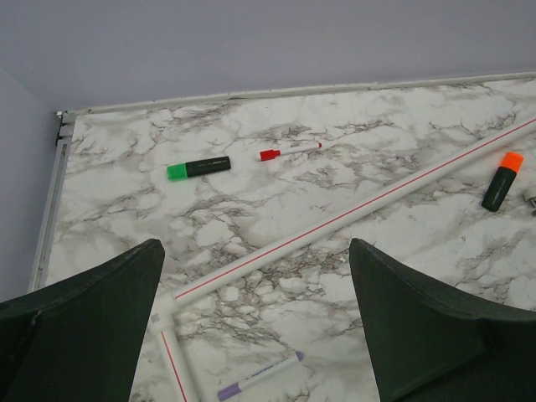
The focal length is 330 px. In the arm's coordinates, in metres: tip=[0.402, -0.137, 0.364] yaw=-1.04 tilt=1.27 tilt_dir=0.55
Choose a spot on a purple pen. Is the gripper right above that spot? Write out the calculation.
Purple pen: pixel (240, 385)
Spot straight below the gripper: (276, 312)
Error right in the picture ~ -0.049 m
Error up in the picture ~ -0.093 m
Picture right, in the arm's axes = (cos(yaw), sin(yaw)) = (cos(-1.04), sin(-1.04)) = (0.506, -0.862)
Picture up, in the arm's axes = (-sin(yaw), cos(yaw)) = (0.862, 0.506)
Move = error right * picture right + error up * picture up = -0.049 * (0.506, -0.862) + (-0.093) * (0.862, 0.506) = (-0.105, -0.005) m
Target = tip + move = (0.402, -0.137) + (-0.105, -0.005) = (0.297, -0.142) m
Distance to move = sqrt((-0.105)**2 + (-0.005)**2) = 0.105 m
Lined up (within 0.02 m)? 0.105 >= 0.02, so no
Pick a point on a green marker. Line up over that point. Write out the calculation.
Green marker: pixel (198, 167)
Spot straight below the gripper: (276, 312)
Error right in the picture ~ -0.129 m
Error up in the picture ~ 0.228 m
Picture right, in the arm's axes = (cos(yaw), sin(yaw)) = (cos(-1.04), sin(-1.04)) = (0.506, -0.862)
Picture up, in the arm's axes = (-sin(yaw), cos(yaw)) = (0.862, 0.506)
Move = error right * picture right + error up * picture up = -0.129 * (0.506, -0.862) + 0.228 * (0.862, 0.506) = (0.131, 0.227) m
Target = tip + move = (0.402, -0.137) + (0.131, 0.227) = (0.533, 0.090) m
Distance to move = sqrt(0.131**2 + 0.227**2) = 0.262 m
Lined up before moving (within 0.02 m)? 0.262 >= 0.02, so no
